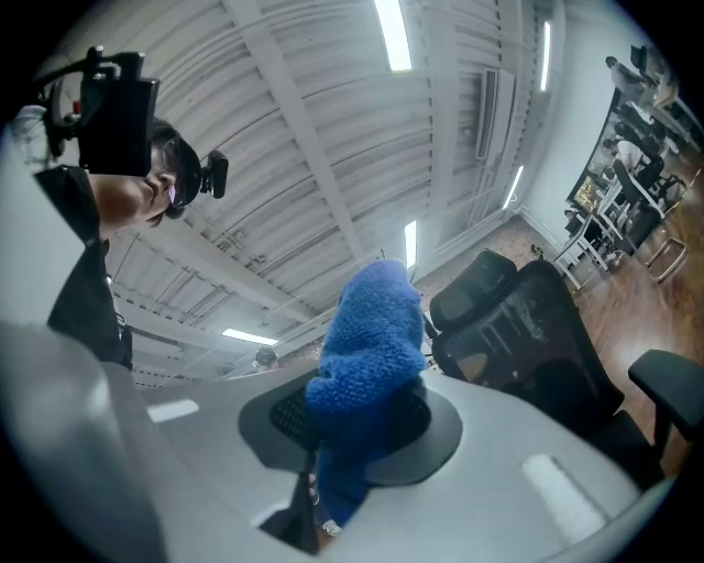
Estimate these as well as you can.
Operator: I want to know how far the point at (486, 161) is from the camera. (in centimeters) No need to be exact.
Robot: The camera is 182 cm from the point at (486, 161).
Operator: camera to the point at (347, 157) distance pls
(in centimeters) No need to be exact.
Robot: 158 cm.
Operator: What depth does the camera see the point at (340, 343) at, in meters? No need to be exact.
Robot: The depth is 0.08 m.
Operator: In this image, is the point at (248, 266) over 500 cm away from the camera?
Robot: nope
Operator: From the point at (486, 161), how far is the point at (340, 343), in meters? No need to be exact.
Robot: roughly 3.25 m
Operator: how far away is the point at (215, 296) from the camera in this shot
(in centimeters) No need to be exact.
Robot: The depth is 218 cm.
